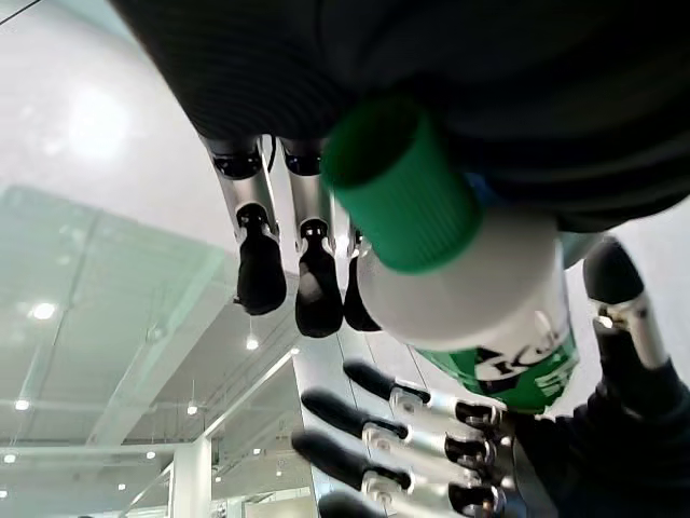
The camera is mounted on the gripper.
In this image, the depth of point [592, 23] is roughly 43 mm.
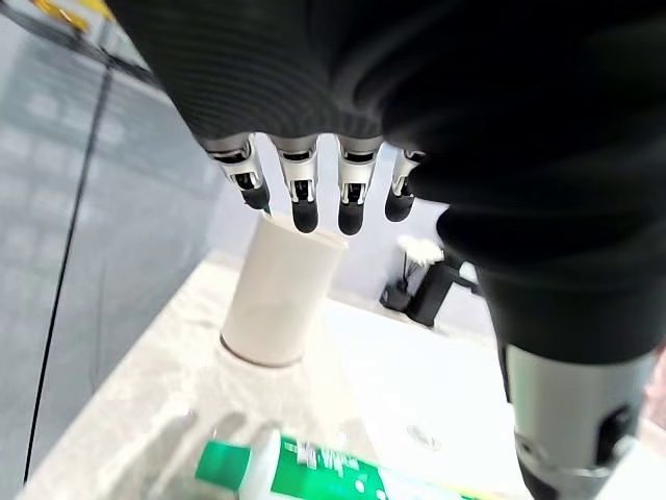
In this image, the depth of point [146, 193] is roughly 531 mm.
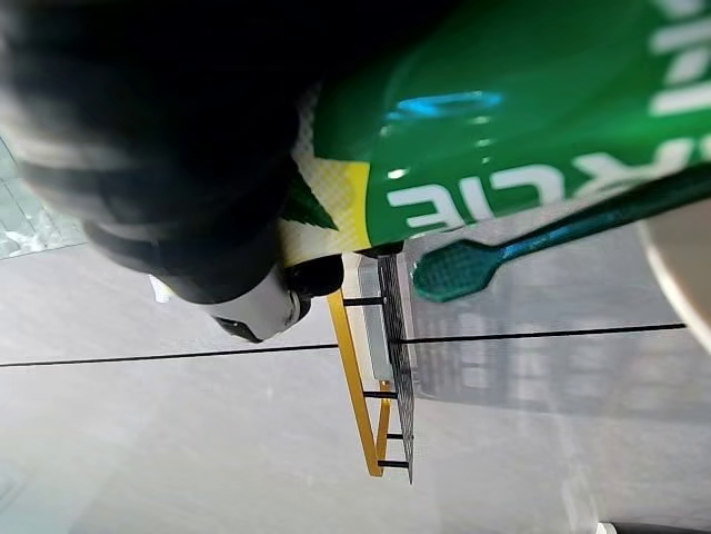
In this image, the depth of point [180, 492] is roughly 646 mm.
